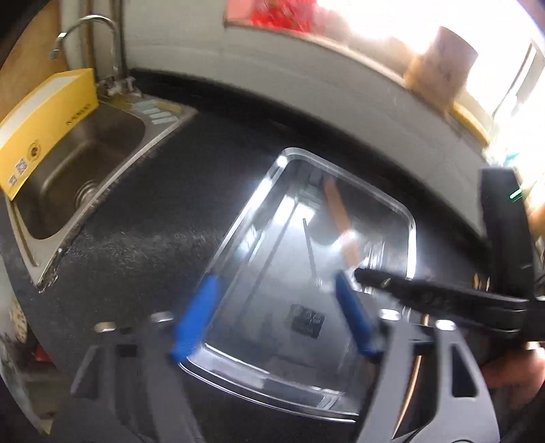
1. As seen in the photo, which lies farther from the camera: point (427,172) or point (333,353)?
point (427,172)
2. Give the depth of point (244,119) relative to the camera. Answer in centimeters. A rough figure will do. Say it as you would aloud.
thirty-six centimetres
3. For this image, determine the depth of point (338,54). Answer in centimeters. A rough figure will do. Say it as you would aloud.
twenty-three centimetres
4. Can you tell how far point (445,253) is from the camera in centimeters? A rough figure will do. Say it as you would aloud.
thirty centimetres
